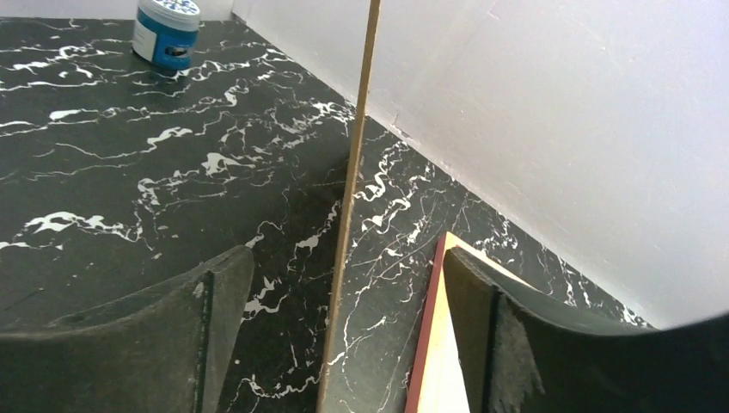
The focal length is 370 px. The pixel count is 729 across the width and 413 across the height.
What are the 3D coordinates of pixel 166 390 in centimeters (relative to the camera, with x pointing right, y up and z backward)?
(-4.6, -4.2, -8.6)

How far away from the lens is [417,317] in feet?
1.186

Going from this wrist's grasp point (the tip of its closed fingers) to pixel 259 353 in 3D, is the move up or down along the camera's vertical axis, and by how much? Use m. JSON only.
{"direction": "down", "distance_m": 0.082}

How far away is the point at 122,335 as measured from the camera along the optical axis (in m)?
0.070

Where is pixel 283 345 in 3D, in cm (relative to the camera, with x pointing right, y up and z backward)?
(-6.0, -9.8, -27.1)

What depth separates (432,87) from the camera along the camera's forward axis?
2.048 ft

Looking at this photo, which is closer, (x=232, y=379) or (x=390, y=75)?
(x=232, y=379)

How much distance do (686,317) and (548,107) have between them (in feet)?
1.435

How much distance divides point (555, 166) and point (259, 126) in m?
0.466

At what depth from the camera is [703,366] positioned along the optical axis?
1.64 inches

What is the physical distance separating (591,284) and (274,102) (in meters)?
0.587

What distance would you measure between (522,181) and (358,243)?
373mm

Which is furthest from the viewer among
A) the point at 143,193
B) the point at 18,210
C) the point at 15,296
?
the point at 143,193

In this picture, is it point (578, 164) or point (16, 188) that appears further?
point (578, 164)

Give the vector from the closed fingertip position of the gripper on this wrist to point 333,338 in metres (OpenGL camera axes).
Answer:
(-0.017, -0.084, -0.147)

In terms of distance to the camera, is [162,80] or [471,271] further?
[162,80]

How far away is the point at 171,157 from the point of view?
34.9 centimetres

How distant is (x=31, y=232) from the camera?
0.239 meters

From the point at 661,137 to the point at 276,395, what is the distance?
0.615 m

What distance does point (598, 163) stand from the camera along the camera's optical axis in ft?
1.907

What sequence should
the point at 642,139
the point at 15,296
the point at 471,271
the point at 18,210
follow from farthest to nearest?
1. the point at 642,139
2. the point at 18,210
3. the point at 15,296
4. the point at 471,271

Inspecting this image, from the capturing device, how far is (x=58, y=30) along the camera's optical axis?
397 millimetres

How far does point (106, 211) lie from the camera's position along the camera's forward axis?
27.6 centimetres

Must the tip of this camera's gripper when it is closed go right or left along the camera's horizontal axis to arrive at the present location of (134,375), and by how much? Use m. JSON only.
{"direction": "left", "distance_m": 0.038}

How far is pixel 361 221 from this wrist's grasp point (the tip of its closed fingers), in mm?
277

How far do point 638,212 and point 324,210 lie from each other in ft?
1.684

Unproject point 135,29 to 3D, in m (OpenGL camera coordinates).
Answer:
(-0.267, 0.210, -0.428)
